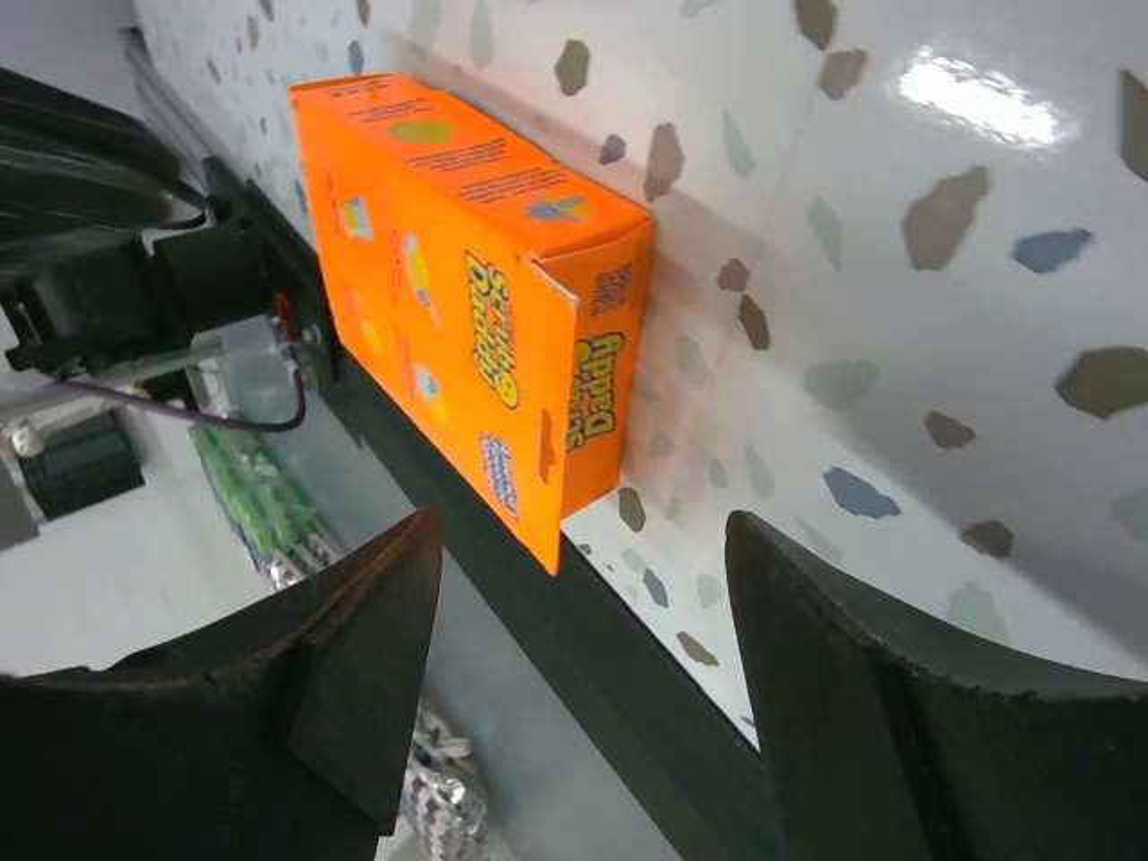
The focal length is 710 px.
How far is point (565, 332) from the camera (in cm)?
16.3
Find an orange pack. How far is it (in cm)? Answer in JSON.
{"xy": [488, 273], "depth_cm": 17.9}
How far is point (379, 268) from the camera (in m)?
0.233
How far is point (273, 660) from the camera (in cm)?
7.2
